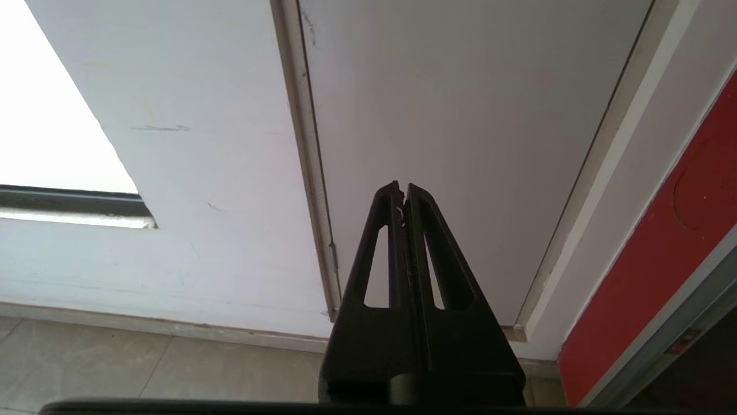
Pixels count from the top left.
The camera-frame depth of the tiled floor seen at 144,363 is 123 centimetres.
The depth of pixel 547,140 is 67 centimetres.
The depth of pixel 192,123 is 70 centimetres.
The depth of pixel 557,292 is 89 centimetres.
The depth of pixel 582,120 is 63 centimetres.
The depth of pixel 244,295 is 109 centimetres.
